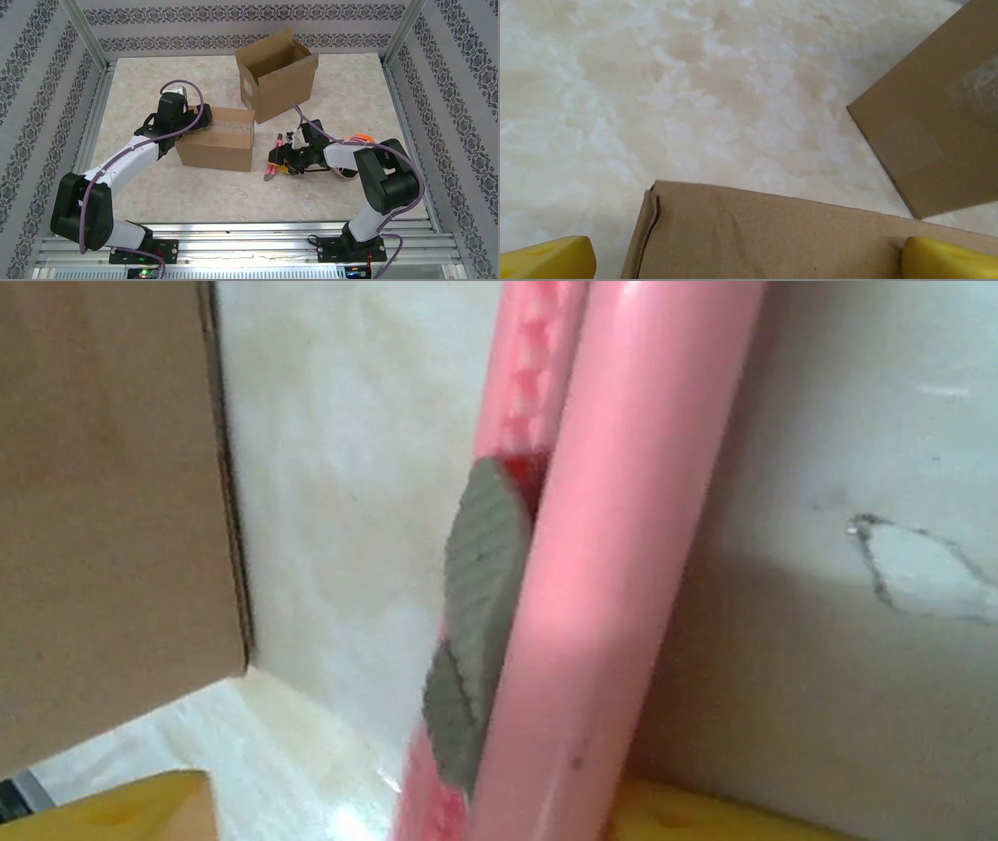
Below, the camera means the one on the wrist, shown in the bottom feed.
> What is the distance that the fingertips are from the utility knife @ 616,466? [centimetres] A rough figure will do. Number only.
5
